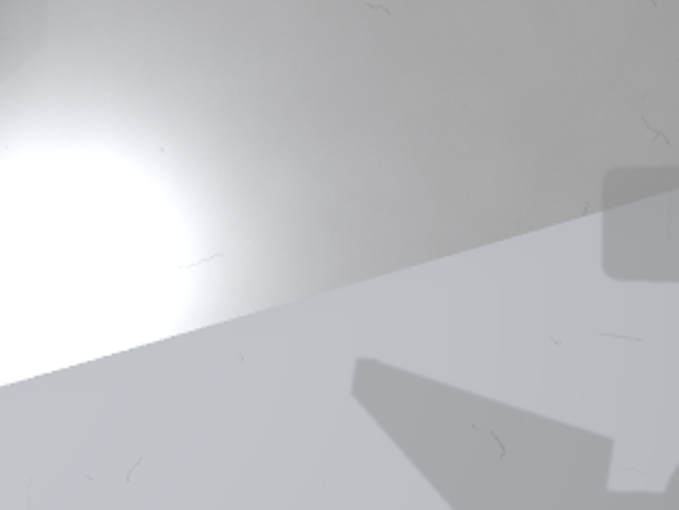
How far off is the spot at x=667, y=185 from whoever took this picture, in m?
Maybe 0.230 metres.

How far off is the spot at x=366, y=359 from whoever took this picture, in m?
Maybe 0.228 metres.

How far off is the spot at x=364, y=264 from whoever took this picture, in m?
Maybe 0.228 metres.

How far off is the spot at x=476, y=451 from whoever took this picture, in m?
Maybe 0.229 metres.

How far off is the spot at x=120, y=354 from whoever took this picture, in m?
Maybe 0.226 metres.

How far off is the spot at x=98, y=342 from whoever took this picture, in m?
Maybe 0.225 metres.

